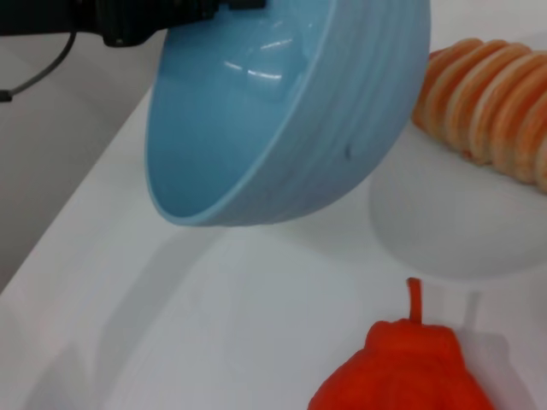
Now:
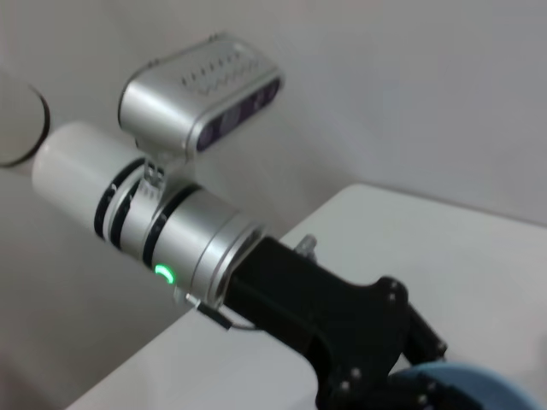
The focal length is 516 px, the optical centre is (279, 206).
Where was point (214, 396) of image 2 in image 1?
[91, 290]
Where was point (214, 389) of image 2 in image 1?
[89, 284]
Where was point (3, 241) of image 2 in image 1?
out of view
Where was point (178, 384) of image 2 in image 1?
[54, 295]
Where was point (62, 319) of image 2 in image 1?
out of view
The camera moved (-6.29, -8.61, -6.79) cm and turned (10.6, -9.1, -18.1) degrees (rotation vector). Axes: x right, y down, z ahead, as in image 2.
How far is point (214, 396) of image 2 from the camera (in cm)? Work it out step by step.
In image 1: (91, 290)
Lens distortion: small
Without the rotation = (91, 290) rotated by (-10.6, 9.1, 18.1) degrees = (142, 334)
Disparity in x = 142 - 214 = -72 px
Pixels from centre = 142 - 279 = -137 px
Depth = (focal length * move right - pixels from centre * move ahead) / disparity = (516 * (-6.29) - (-137) * (-6.79)) / (-72) = (-3245.64 - 930.23) / (-72) = -4175.87 / (-72) = 58.0 cm
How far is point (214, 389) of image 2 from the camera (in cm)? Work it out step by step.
In image 1: (89, 284)
Lens distortion: small
Without the rotation = (89, 284) rotated by (-10.6, 9.1, 18.1) degrees = (143, 327)
Disparity in x = 143 - 214 = -71 px
Pixels from centre = 143 - 279 = -136 px
Depth = (focal length * move right - pixels from centre * move ahead) / disparity = (516 * (-6.29) - (-136) * (-6.79)) / (-71) = (-3245.64 - 923.44) / (-71) = -4169.08 / (-71) = 58.7 cm
